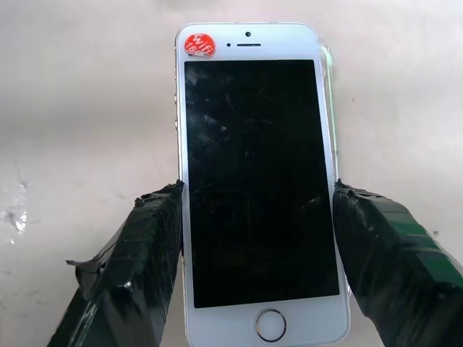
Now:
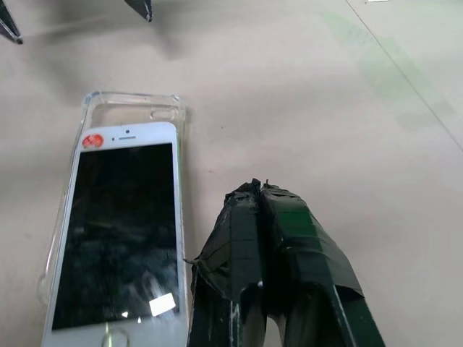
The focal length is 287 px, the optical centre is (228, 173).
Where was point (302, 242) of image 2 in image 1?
on the gripper
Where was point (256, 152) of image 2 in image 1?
[390, 137]
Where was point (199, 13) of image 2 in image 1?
out of view
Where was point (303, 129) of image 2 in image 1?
[451, 116]
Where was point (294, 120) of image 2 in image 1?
[441, 102]
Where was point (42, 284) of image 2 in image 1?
hidden
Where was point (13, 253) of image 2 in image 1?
[98, 207]
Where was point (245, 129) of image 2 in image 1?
[380, 102]
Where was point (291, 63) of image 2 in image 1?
[447, 20]
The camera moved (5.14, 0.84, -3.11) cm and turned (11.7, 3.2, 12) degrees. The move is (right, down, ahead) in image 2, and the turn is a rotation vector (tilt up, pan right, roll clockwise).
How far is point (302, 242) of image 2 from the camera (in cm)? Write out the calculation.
Same point in image 1: it moves with the camera, so can't triangulate
Depth by eye: about 6.3 cm
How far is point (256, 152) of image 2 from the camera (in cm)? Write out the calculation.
Same point in image 1: (390, 137)
Lens distortion: small
With the camera's turn undone = (390, 137) rotated by (-11.7, -3.2, -12) degrees = (363, 166)
Parallax in x = 363 - 256 = 107 px
Pixels from centre = 363 - 228 = 135 px
Depth = (focal length * move right - pixels from centre * move ahead) / parallax = (287 * 5.14 - 135 * (-3.11)) / 107 = (1475.18 - (-419.85)) / 107 = 1895.03 / 107 = 17.7 cm
